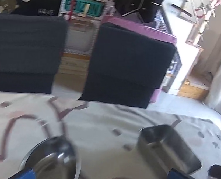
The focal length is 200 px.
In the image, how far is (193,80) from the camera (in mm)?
2497

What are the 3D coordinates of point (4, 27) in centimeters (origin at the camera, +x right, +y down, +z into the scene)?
(-39.4, -25.2, 66.5)

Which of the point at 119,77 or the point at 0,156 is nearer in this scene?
the point at 0,156

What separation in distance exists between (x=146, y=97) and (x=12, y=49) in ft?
2.264

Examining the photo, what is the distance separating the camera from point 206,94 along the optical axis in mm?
2525

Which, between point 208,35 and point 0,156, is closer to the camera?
point 0,156

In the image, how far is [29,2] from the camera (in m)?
1.654

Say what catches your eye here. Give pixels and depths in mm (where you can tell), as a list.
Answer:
- square steel dish (168,152): 427 mm
- pink box (145,30)
- round steel bowl (55,168): 301 mm

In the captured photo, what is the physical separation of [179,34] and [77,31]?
40.86 inches

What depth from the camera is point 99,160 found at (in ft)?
1.161

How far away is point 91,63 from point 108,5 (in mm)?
1015

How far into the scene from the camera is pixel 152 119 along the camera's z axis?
1.697ft

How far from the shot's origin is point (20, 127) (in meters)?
0.357

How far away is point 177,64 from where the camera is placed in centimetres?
220.7

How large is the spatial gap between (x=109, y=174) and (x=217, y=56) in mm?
2834

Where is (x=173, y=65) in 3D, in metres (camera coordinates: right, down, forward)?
(0.714, -0.292, 2.226)

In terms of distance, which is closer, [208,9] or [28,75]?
[28,75]

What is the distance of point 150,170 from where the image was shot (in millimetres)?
368
